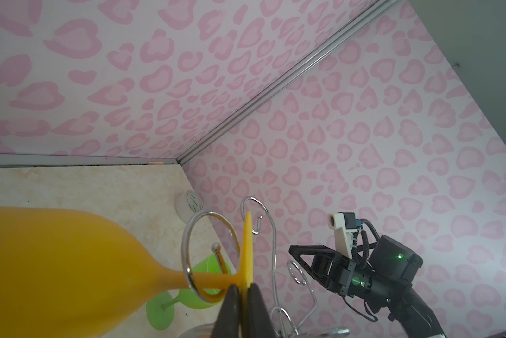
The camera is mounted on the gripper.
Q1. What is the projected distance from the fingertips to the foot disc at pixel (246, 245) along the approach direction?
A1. 0.035 meters

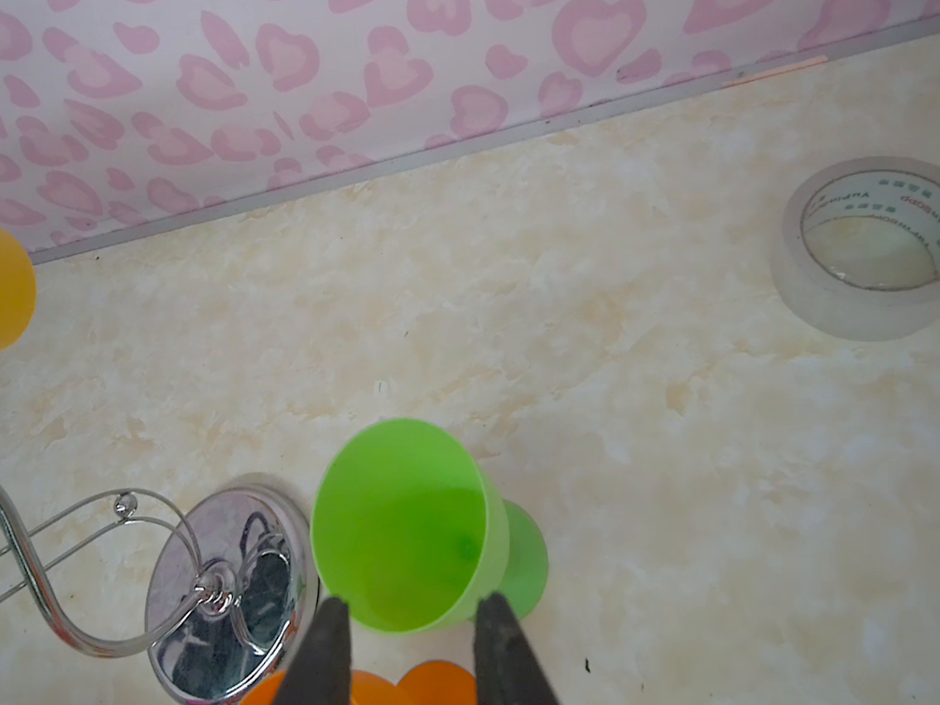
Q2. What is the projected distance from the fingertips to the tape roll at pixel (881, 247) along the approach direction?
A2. 0.279 meters

